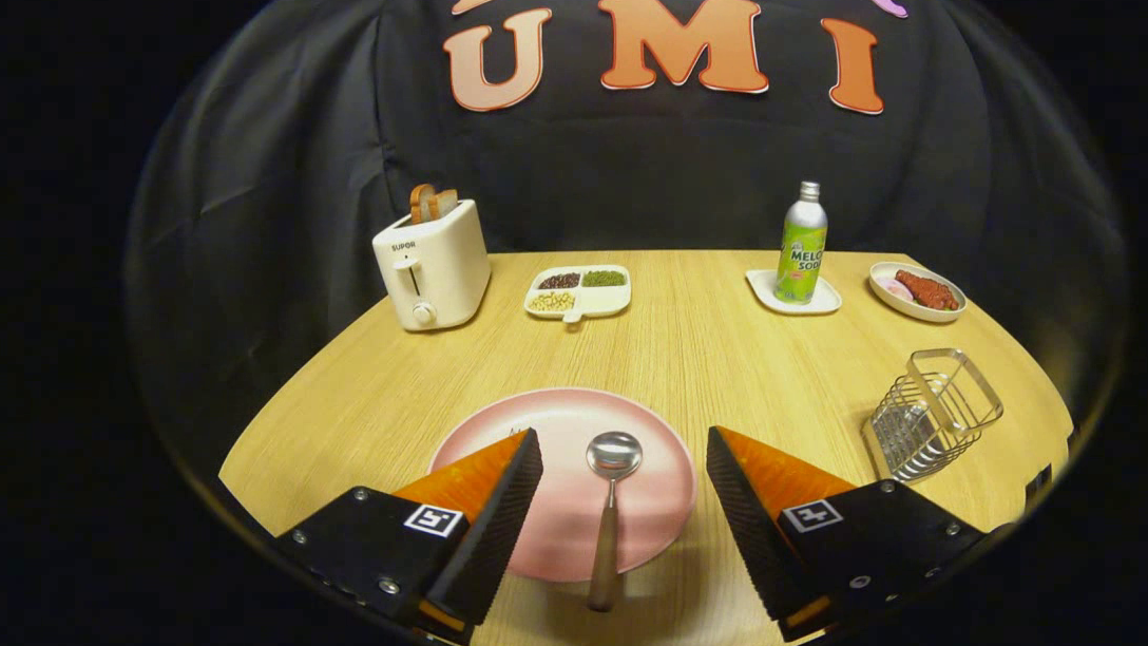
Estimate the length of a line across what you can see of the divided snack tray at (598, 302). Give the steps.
Real span: about 15.7 cm
Edges: (526, 296), (630, 291)
Apparent span = sqrt((630 - 526)^2 + (296 - 291)^2) = 104 px
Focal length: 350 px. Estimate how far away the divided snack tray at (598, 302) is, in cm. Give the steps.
Depth = focal length * real span / apparent span = 350 * 15.7 / 104 = 52.8 cm
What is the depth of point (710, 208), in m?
0.730
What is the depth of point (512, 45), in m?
0.557
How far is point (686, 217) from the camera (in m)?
0.752
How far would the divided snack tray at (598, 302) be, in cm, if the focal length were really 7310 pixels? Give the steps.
Depth = focal length * real span / apparent span = 7310 * 15.7 / 104 = 1103.5 cm
